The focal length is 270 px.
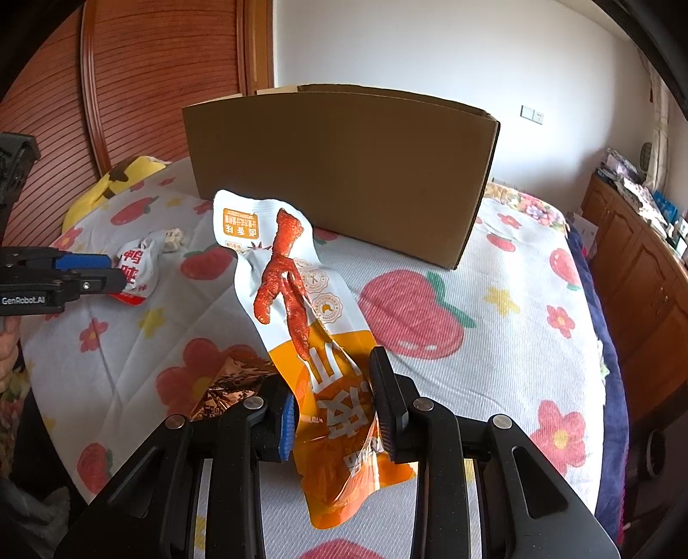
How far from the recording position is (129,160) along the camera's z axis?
1.675ft

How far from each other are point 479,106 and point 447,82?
0.26 meters

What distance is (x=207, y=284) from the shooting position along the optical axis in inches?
7.17

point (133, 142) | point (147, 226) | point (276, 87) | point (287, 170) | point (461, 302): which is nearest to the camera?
point (461, 302)

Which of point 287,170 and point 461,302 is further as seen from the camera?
point 287,170

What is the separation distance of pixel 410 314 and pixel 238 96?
0.33 metres

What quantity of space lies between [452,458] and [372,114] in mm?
181

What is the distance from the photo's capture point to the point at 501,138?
1.32 meters

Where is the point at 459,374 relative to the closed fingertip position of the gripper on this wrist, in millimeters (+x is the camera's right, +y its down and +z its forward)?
(69, 15, 5)

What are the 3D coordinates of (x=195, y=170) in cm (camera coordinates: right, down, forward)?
(-16.8, -13.4, 26.0)

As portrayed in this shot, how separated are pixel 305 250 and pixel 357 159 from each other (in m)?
0.09

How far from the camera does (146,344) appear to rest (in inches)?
5.49

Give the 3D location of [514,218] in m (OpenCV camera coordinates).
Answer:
(0.231, -0.087, 0.283)

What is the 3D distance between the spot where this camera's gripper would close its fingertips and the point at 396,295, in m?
0.07

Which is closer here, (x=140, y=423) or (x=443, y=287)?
(x=140, y=423)

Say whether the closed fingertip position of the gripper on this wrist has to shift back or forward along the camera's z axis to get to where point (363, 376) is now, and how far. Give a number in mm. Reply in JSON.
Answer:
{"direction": "back", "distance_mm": 24}

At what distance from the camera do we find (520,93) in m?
1.04

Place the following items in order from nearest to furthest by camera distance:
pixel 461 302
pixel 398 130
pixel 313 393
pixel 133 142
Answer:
pixel 313 393, pixel 398 130, pixel 461 302, pixel 133 142

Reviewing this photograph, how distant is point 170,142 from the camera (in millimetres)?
700

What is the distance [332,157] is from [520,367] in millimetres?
196

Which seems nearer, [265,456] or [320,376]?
[265,456]

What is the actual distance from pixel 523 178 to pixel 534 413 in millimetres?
1949

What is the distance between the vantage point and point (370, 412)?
9.6 cm

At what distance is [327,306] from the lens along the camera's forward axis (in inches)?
4.63

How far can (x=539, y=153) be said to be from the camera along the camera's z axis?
4.050 feet

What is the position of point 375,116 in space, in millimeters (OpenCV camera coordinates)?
(25, -109, 146)

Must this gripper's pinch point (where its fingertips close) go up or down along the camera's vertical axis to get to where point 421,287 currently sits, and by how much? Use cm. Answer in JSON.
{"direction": "up", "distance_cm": 3.5}
